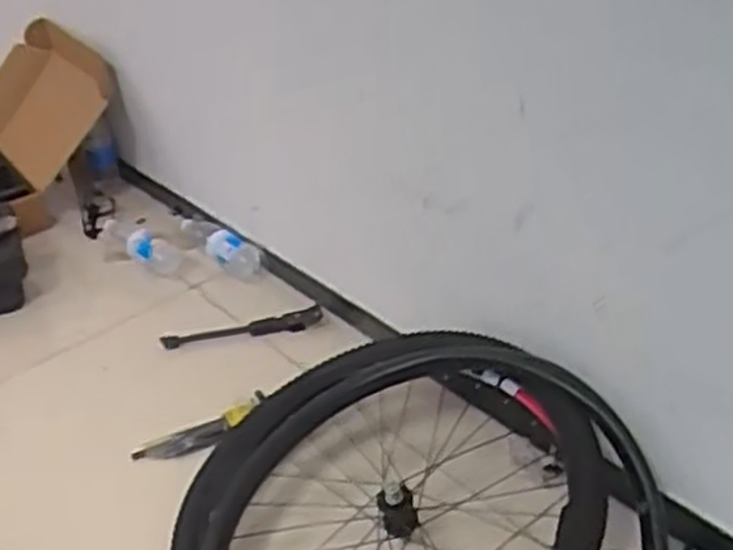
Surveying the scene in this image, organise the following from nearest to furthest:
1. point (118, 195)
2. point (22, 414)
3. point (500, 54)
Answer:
point (500, 54) < point (22, 414) < point (118, 195)

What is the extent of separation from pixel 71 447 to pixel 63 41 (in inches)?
40.67

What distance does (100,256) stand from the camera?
1781mm

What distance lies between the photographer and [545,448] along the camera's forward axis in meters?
1.171

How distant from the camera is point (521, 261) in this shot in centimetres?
113.0

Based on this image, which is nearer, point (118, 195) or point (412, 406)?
point (412, 406)

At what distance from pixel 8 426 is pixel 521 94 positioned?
986mm

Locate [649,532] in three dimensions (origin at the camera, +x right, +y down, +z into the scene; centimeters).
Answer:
(30.7, 27.9, 97.7)

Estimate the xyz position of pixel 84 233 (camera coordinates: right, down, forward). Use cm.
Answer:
(-59.6, -8.7, 189.0)

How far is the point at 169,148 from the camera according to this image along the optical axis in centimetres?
178.8

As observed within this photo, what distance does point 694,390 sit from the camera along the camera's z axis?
3.298 feet

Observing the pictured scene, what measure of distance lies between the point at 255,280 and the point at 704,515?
86.3 centimetres

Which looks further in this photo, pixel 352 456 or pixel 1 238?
pixel 1 238

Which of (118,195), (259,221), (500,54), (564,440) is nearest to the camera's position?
(500,54)

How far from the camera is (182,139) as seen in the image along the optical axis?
1734mm

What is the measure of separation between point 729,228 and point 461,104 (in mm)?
358

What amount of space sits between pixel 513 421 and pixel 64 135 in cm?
119.3

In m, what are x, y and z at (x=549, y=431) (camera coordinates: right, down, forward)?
(0.228, 0.195, 1.124)

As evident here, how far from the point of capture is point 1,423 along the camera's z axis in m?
1.446

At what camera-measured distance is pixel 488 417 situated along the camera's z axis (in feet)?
3.793

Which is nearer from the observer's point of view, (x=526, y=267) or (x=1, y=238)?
(x=526, y=267)

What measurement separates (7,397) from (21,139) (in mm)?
711

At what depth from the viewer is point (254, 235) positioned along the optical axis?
1.658m
